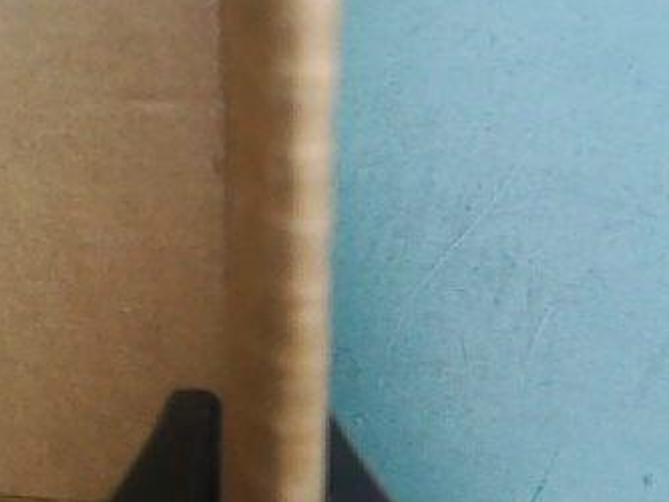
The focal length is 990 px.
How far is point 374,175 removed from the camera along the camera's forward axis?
0.401m

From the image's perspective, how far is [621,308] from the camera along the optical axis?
0.387 meters

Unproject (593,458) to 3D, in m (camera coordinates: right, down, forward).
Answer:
(0.093, 0.075, 0.377)

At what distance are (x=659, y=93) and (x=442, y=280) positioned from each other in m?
0.112

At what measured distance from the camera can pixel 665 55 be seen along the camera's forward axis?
0.404m

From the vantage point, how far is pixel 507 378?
1.258 feet

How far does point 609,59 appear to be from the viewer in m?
0.405

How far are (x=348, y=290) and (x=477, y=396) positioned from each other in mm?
62

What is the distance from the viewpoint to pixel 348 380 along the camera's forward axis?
1.265 feet

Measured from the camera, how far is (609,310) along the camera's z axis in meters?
0.387

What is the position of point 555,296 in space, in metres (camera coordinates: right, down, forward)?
(0.083, 0.017, 0.389)

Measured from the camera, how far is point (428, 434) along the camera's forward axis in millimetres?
381

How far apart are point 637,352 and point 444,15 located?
5.99 inches

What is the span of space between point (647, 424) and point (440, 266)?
0.092 m

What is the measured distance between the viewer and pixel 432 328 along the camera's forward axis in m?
0.388

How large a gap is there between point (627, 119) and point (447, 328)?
0.109 metres

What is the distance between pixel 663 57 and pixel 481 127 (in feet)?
0.248

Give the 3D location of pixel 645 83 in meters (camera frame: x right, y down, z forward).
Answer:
(0.121, -0.066, 0.403)
